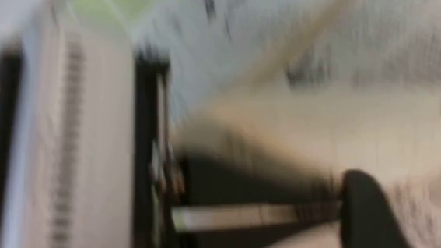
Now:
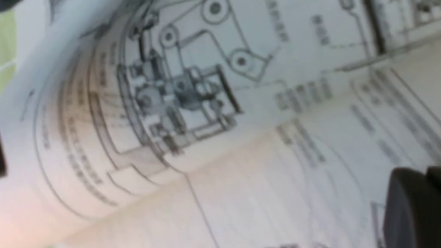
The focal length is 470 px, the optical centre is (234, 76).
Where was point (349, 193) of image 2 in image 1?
[339, 132]
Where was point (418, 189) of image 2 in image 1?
on the gripper
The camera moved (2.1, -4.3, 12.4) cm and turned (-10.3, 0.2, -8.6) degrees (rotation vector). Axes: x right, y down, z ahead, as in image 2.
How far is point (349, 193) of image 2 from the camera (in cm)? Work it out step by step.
In image 1: (339, 132)
Lens distortion: small
With the camera's turn undone = (339, 132) rotated by (10.3, -0.2, 8.6) degrees = (333, 62)
Parallax in y = 62 - 193 = -131 px
Pixels from centre = 62 - 76 = -14 px
Depth = (focal length * move down - pixels from centre * move ahead) / parallax = (470 * (-4.3) - (-14) * 12.4) / (-131) = (-2021 - (-173.6)) / (-131) = -1847.4 / (-131) = 14.1 cm
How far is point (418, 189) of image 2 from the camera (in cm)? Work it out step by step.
In image 1: it moves with the camera, so can't triangulate
Estimated depth ≈ 10.3 cm
